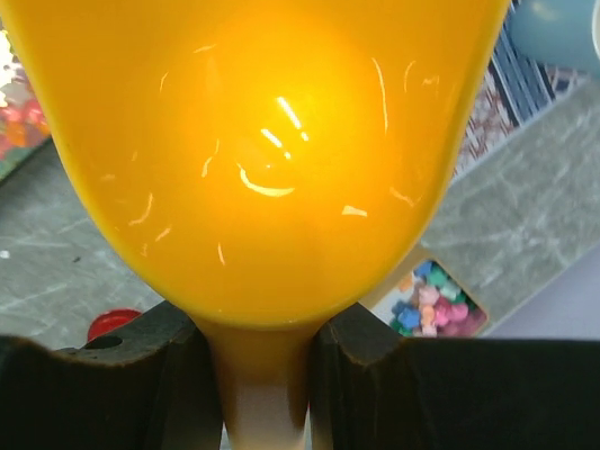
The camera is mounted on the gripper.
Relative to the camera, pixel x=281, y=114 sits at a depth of 67 mm.
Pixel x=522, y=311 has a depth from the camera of 537 mm.
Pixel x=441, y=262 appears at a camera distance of 477 mm.
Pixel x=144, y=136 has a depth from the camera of 67 mm.
